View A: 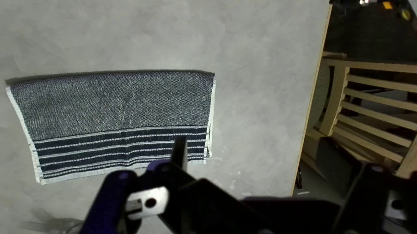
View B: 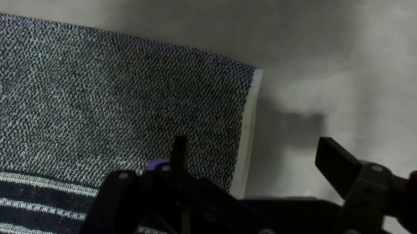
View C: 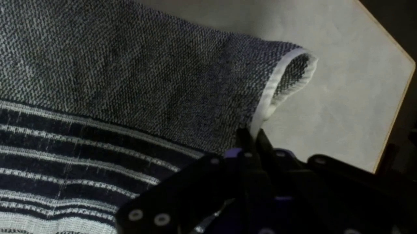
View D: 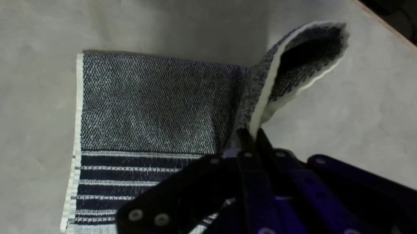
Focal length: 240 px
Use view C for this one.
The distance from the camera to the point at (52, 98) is 21 cm.
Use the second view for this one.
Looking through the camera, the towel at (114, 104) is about 20 cm away.
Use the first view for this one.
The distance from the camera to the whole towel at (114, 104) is 53 cm.
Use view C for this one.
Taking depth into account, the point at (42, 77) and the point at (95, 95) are 5 cm apart.
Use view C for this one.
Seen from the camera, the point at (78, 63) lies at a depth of 21 cm.
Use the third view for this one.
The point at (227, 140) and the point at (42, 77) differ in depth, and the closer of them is the point at (227, 140).
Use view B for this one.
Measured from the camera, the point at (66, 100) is 19 cm away.
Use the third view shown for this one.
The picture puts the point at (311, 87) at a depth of 34 cm.
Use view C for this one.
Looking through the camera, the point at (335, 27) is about 36 cm away.
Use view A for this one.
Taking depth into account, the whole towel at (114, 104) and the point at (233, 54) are 30 cm apart.
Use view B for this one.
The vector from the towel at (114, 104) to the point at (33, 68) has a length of 7 cm.
